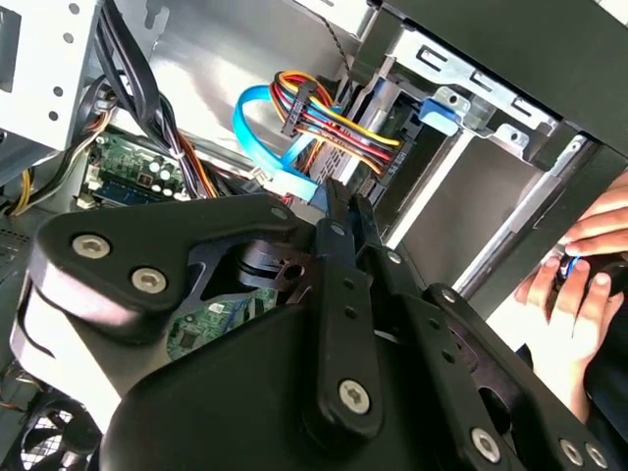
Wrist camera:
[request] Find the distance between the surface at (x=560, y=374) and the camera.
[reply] Its depth is about 44.1 centimeters.
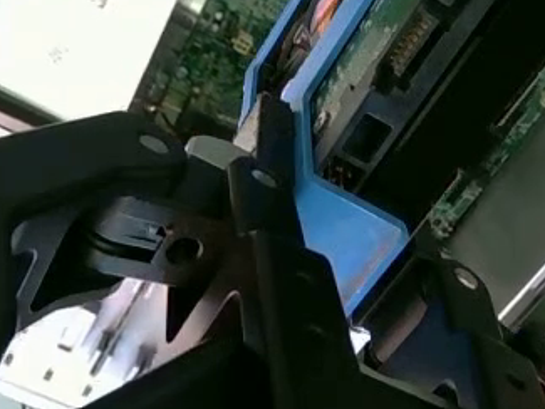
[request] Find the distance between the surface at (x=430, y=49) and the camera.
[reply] Its depth is about 12.6 centimeters.
